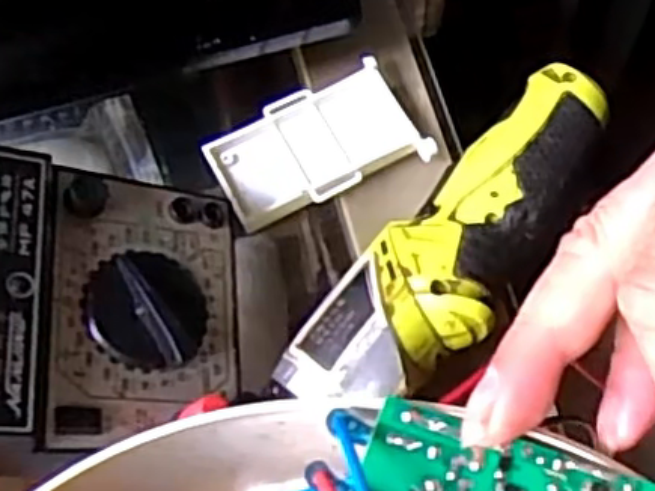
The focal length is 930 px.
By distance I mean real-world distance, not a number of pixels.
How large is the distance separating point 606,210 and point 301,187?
212 mm

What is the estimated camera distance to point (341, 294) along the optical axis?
0.357 meters

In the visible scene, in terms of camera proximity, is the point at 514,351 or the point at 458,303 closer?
the point at 514,351

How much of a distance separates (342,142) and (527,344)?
23.2 cm

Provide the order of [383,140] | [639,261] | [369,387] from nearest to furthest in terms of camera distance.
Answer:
[639,261] < [369,387] < [383,140]

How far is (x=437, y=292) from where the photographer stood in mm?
343

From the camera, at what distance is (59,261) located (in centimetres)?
34.7

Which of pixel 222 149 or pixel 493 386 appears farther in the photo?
pixel 222 149

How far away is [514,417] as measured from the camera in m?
0.205

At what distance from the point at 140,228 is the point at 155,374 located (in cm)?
5.9

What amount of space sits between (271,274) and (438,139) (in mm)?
203

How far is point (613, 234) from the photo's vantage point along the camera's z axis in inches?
8.31

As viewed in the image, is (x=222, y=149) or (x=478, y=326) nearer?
(x=478, y=326)

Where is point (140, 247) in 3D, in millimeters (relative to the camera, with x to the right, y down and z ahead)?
(-72, 1, 362)

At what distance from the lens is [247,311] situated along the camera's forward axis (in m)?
0.586

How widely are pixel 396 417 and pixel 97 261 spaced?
17.3cm

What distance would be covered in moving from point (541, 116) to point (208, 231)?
0.473 ft

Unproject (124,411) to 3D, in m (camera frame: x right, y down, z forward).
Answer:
(-0.072, 0.059, 0.333)

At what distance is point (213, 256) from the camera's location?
1.232 feet

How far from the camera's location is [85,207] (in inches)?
13.92

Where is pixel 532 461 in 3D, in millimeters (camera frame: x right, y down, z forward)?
(47, 49, 210)

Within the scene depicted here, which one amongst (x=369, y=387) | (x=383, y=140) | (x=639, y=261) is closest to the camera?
(x=639, y=261)

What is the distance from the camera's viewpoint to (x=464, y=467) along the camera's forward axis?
0.210 m
